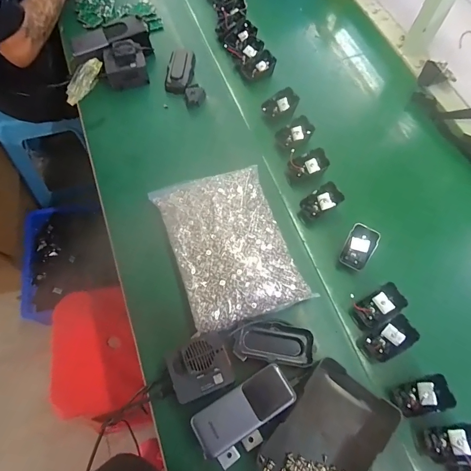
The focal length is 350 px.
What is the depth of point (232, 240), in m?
0.521
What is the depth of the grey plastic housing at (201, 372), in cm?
46.1
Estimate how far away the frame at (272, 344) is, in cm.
50.6
